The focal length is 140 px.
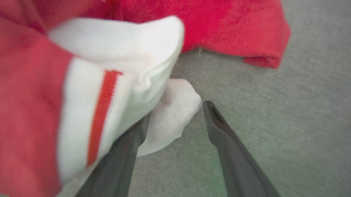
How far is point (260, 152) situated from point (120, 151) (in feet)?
0.32

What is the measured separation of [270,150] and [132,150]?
0.319ft

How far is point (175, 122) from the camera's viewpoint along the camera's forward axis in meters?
0.10

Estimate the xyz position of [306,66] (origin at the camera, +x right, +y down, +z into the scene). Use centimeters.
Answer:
(10.2, -2.4, 9.9)

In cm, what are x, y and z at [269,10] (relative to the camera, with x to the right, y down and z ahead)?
(6.7, -6.1, 9.0)

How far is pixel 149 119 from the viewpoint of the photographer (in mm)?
95

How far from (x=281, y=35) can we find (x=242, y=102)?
5.4 cm

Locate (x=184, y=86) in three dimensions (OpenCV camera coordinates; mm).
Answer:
(7, -8, 103)

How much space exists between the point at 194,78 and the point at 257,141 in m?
0.07

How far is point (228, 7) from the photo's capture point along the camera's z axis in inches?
3.92

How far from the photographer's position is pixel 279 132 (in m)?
0.10

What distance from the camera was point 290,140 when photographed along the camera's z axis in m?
0.10

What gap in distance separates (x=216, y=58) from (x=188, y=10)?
4.5 centimetres

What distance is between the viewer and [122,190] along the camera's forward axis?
5.9cm

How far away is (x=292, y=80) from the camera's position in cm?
9.9

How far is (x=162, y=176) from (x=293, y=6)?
0.586ft

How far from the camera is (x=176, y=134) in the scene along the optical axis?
0.342 feet

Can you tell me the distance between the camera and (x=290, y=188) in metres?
0.09
